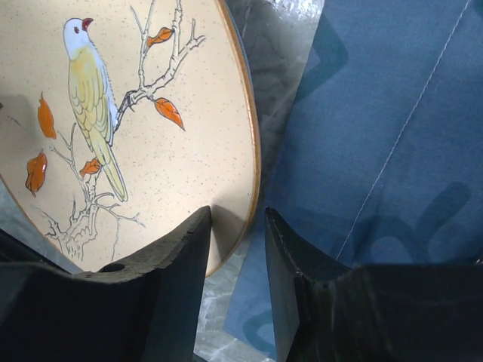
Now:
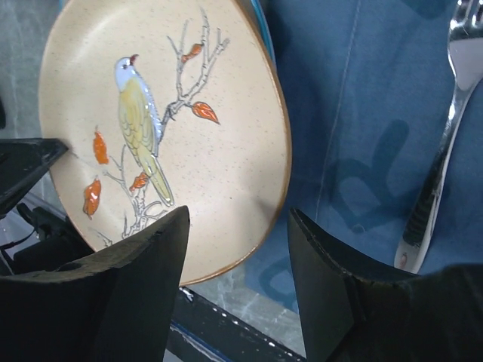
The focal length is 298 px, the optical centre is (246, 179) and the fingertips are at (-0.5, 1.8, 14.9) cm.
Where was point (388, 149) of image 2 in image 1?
[439, 212]
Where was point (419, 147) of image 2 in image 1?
[478, 216]
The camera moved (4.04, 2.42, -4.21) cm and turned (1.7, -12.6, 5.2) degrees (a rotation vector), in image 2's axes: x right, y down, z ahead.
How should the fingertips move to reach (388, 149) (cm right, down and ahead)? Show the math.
In image 1: (439, 212)
Lens distortion: small
With the camera's turn undone = (439, 212) rotated by (-1.7, 12.6, -5.2) degrees = (554, 204)
Shift in x = 554 − 388 = 166 px
Pixels from centre = 554 − 246 = 308 px
Depth = (focal length × move right − pixels from centre × move ahead) / shift = (298 × 4.04 − 308 × (-4.21)) / 166 = (1203.92 − (-1296.68)) / 166 = 2500.6 / 166 = 15.1 cm
Right of the camera = (x − centre x) × depth / focal length = (388 − 246) × 15.1 / 298 = 7.2 cm
Down from the camera = (y − centre y) × depth / focal length = (149 − 179) × 15.1 / 298 = -1.5 cm
Offset = (right, down, depth) − fingertips = (7.2, -1.5, 15.1) − (-0.5, 1.8, 14.9) = (7.7, -3.3, 0.2) cm
Between the fingers? no
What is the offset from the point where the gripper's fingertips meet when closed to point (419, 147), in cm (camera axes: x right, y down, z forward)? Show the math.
In image 1: (478, 216)
Lens distortion: small
With the camera's turn undone = (478, 216) rotated by (-1.7, 12.6, -5.2) degrees = (613, 205)
Shift in x = 613 − 419 = 194 px
Pixels from centre = 613 − 246 = 367 px
Depth = (focal length × move right − pixels from centre × move ahead) / shift = (298 × 4.04 − 367 × (-4.21)) / 194 = (1203.92 − (-1545.07)) / 194 = 2748.99 / 194 = 14.2 cm
Right of the camera = (x − centre x) × depth / focal length = (419 − 246) × 14.2 / 298 = 8.2 cm
Down from the camera = (y − centre y) × depth / focal length = (147 − 179) × 14.2 / 298 = -1.5 cm
Offset = (right, down, depth) − fingertips = (8.2, -1.5, 14.2) − (-0.5, 1.8, 14.9) = (8.7, -3.3, -0.7) cm
Between the fingers? no
